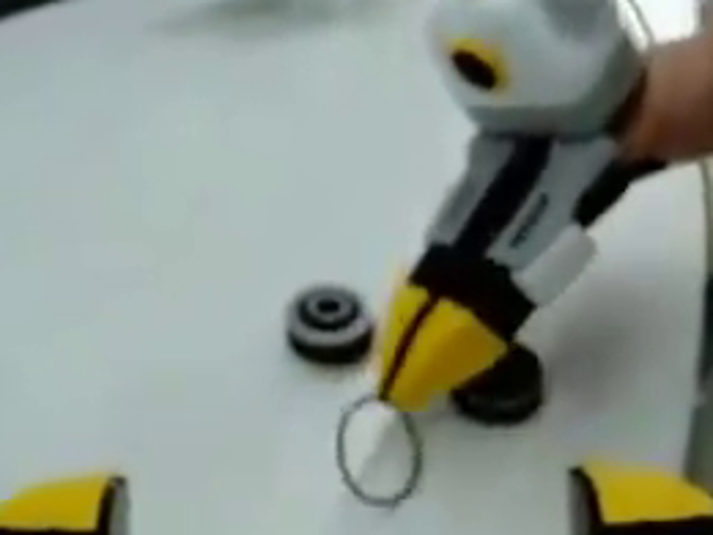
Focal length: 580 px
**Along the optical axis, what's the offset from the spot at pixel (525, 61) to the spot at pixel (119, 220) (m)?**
0.174

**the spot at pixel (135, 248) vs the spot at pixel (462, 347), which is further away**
spot at pixel (135, 248)

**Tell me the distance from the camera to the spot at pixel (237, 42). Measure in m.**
0.707

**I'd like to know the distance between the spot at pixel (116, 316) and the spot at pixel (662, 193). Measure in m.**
0.394

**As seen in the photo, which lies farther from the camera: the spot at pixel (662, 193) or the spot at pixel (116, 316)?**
spot at pixel (662, 193)

